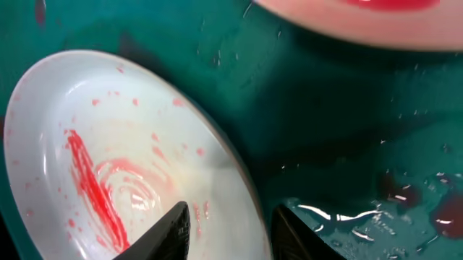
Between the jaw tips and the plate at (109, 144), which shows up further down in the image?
The jaw tips.

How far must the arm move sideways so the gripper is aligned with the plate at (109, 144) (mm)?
72 mm to the left.

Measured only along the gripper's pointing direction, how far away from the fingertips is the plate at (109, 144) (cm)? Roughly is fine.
About 5 cm.

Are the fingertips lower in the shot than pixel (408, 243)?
No.

